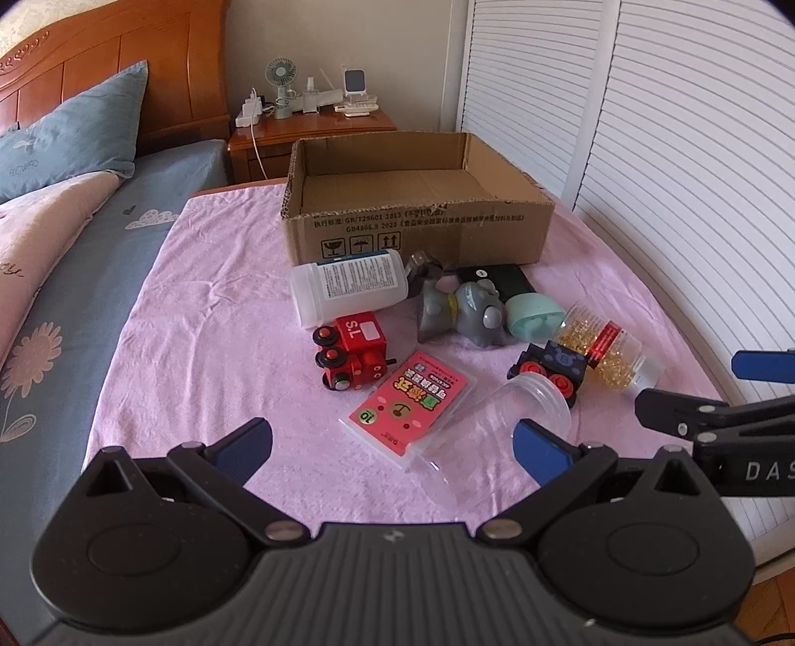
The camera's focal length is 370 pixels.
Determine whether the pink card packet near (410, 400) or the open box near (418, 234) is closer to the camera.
The pink card packet
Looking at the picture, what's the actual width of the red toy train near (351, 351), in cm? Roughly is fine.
5cm
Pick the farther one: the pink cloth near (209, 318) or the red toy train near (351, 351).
The pink cloth
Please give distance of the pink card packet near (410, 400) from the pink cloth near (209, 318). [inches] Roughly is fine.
8in
